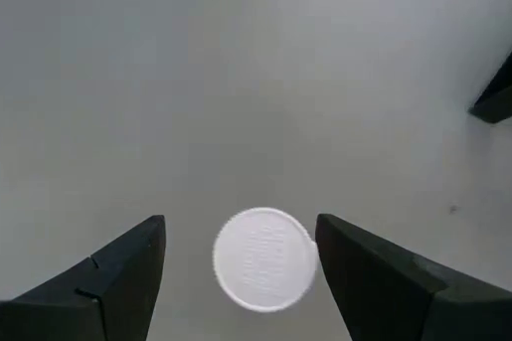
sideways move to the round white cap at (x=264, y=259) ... 0.2 cm to the right
